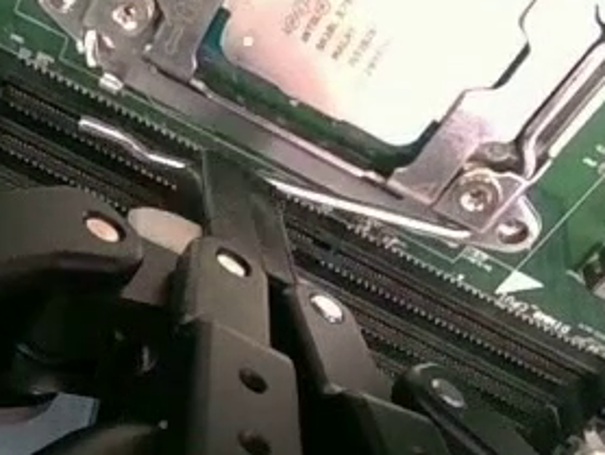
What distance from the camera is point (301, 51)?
0.148 meters

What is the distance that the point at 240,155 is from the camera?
16.8cm

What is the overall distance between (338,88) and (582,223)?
0.182ft

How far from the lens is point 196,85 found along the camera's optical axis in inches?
6.07

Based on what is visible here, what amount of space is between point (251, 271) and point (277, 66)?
4.2 cm

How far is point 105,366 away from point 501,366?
0.102 m

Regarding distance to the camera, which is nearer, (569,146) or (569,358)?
(569,146)

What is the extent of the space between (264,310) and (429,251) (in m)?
0.067

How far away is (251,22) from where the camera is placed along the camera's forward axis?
14.5 centimetres

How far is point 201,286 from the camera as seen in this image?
11.3 cm

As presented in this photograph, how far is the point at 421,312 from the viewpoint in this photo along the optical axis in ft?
0.604

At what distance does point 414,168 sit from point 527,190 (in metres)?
0.024

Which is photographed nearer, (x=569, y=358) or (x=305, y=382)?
(x=305, y=382)

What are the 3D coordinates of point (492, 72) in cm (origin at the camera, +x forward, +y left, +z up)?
(15.0, -3.1, 2.5)

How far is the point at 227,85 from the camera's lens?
155 millimetres

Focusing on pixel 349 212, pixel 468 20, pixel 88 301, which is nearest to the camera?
pixel 88 301

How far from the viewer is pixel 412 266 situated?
17.8 centimetres

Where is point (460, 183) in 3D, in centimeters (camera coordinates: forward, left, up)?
(16.1, -2.8, 0.8)

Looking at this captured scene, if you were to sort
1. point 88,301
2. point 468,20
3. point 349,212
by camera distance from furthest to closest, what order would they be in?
point 349,212 > point 468,20 > point 88,301

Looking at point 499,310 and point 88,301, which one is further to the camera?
point 499,310

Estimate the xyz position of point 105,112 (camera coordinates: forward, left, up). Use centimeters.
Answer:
(16.3, 3.8, 2.2)

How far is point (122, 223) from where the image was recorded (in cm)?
11.7

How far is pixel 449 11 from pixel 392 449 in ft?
0.248
